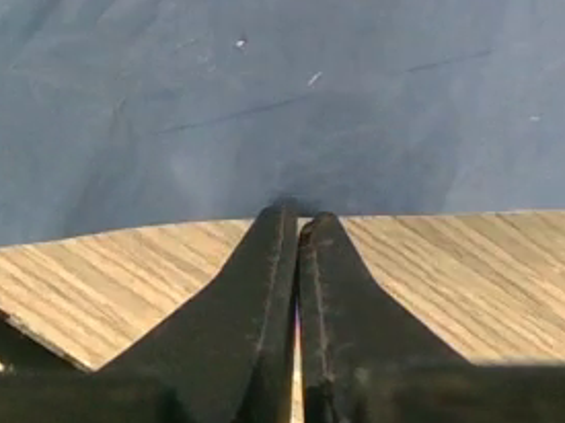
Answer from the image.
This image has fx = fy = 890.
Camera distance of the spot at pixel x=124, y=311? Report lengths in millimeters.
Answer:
Approximately 194 mm
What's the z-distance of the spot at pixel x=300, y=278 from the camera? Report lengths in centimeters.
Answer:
Approximately 11.6 cm
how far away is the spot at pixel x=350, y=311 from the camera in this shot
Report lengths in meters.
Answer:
Approximately 0.099 m
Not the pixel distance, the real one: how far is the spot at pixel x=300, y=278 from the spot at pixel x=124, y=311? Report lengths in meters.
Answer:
Approximately 0.087 m
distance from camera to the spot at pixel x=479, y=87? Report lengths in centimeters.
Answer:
Approximately 15.5 cm
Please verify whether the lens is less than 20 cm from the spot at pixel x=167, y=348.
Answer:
Yes
